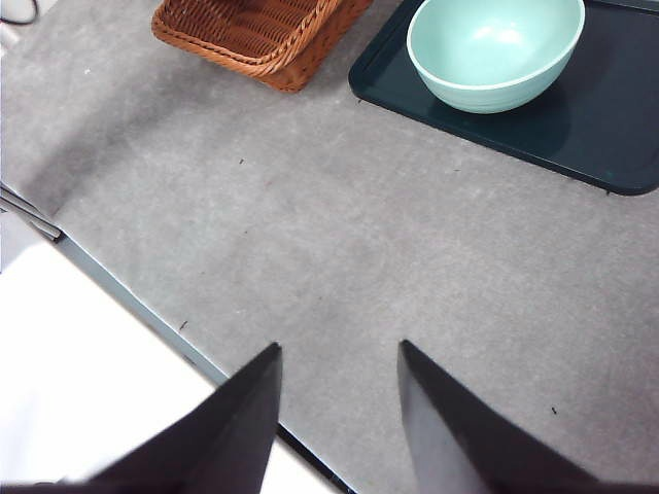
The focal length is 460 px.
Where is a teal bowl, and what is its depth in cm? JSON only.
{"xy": [486, 56], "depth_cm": 38.6}
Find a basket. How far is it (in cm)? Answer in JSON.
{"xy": [266, 40], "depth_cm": 48.3}
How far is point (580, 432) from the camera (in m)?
0.262
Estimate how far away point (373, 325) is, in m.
0.326
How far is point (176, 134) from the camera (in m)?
0.478
